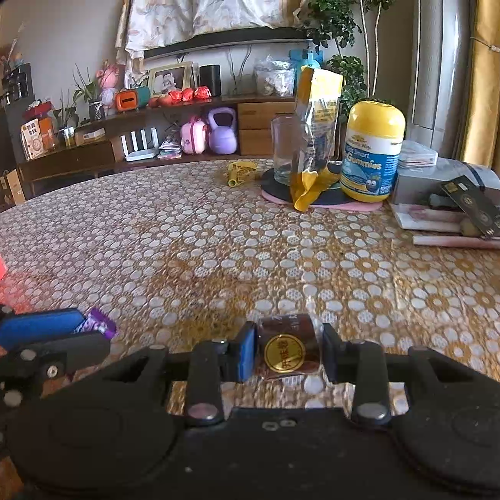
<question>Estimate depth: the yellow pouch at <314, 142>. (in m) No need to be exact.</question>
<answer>Maybe 0.27 m.</answer>
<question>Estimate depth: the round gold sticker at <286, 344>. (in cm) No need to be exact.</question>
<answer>It's about 12 cm away.</answer>
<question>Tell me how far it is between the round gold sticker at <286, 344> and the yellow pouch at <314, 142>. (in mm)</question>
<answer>215 mm or so.</answer>
